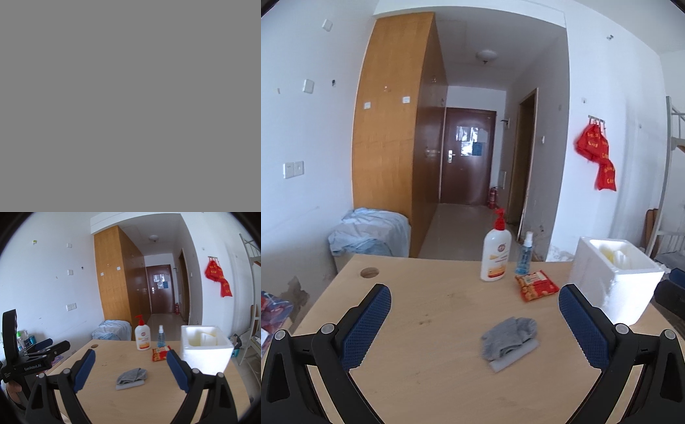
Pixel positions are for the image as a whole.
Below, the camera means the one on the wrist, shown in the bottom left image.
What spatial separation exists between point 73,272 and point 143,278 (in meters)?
2.39

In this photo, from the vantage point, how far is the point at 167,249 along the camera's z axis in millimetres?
2706

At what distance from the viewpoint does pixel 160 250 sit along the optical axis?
2863mm

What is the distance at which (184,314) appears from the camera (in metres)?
2.75

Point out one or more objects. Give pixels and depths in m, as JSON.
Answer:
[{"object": "sock", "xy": [133, 376], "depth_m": 0.353}, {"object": "box", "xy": [205, 355], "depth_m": 0.207}]

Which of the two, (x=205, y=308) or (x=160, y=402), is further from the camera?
(x=205, y=308)

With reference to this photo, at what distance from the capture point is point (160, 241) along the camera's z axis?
210.6 centimetres

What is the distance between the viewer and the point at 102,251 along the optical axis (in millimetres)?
1542

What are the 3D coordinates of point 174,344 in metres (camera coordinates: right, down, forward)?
(0.255, 0.126, 0.536)

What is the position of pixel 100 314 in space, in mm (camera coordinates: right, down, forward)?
(-601, -166, 1883)

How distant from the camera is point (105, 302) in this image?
74.52 inches

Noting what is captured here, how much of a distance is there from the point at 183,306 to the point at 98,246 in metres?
2.84

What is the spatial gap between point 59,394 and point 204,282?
1913 mm

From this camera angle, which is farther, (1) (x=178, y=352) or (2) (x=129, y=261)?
(2) (x=129, y=261)

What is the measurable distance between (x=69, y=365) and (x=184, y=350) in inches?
22.50

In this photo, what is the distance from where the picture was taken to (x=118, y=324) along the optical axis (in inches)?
69.01

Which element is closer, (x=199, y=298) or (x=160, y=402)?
(x=160, y=402)

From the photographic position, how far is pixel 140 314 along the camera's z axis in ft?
8.19
